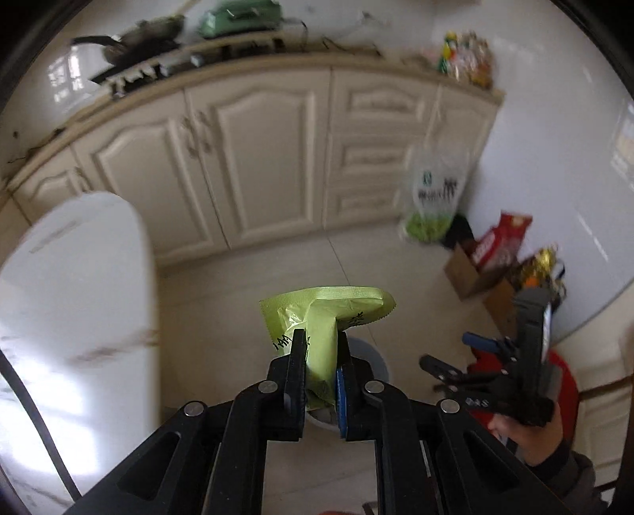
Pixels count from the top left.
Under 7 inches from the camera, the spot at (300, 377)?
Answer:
Yes.
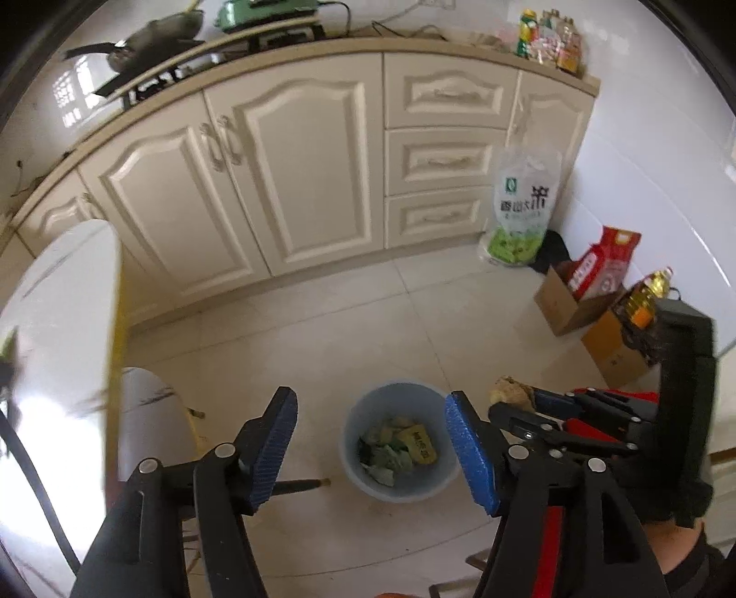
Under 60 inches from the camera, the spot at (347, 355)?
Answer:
Yes.
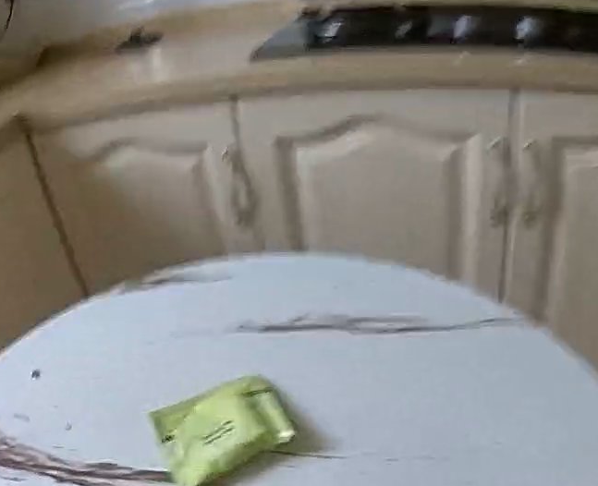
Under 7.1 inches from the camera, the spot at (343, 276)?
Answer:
No.
